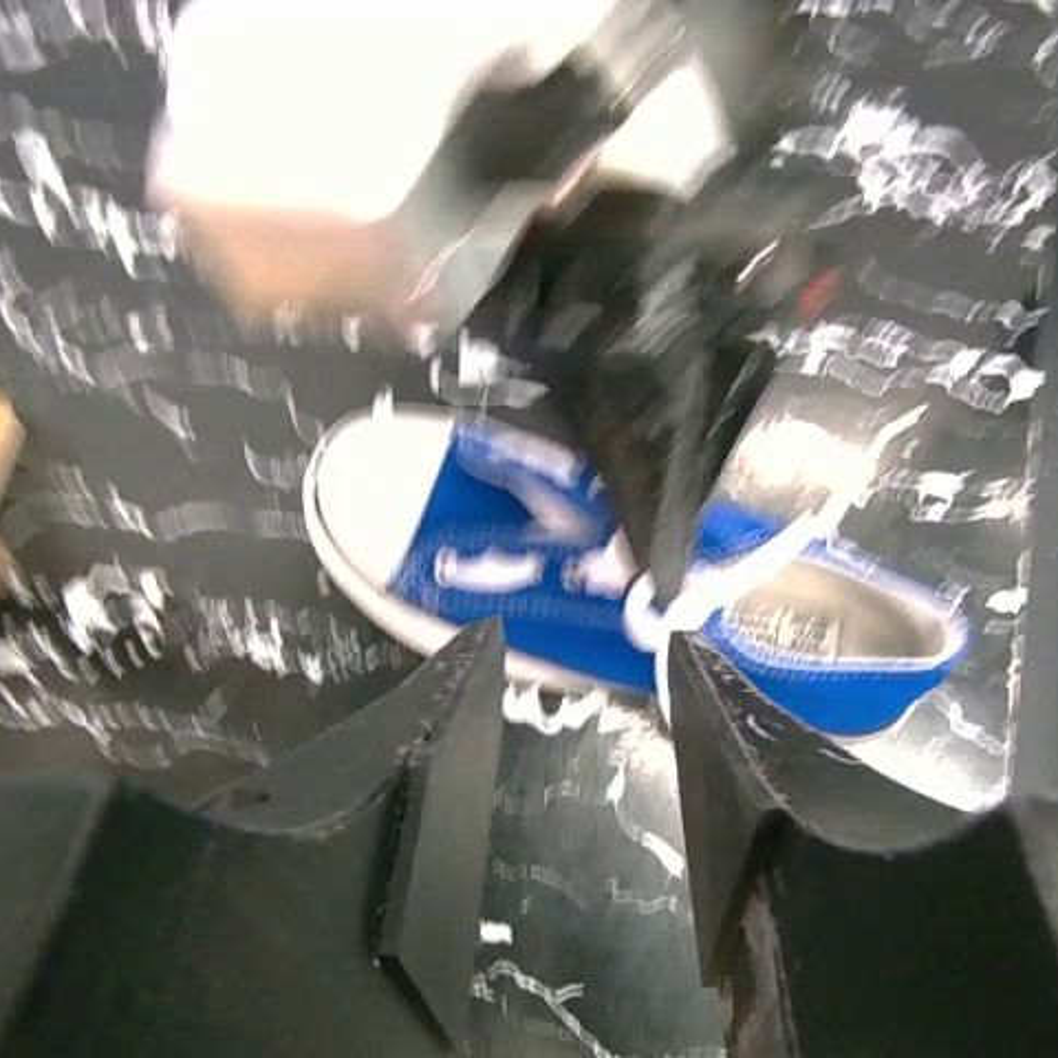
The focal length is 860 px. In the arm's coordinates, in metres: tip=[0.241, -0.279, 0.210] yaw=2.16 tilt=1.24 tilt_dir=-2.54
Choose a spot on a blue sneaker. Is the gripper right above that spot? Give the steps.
Blue sneaker: pixel (452, 519)
Where the gripper would land: (605, 775)
Gap right in the image ≈ -0.058 m
Gap up in the image ≈ 0.089 m
Image right, in the arm's axes = (cos(yaw), sin(yaw)) = (cos(2.16), sin(2.16)) = (-0.556, 0.831)
Image up, in the arm's axes = (-sin(yaw), cos(yaw)) = (-0.831, -0.556)
Move = gap right × image right + gap up × image up = -0.058 × (-0.556, 0.831) + 0.089 × (-0.831, -0.556) = (-0.042, -0.098) m
Target = tip + move = (0.241, -0.279) + (-0.042, -0.098) = (0.199, -0.377) m
Length of the move = √((-0.042)² + (-0.098)²) = 0.107 m
Lined up (within 0.02 m)? 0.107 ≥ 0.02, so no
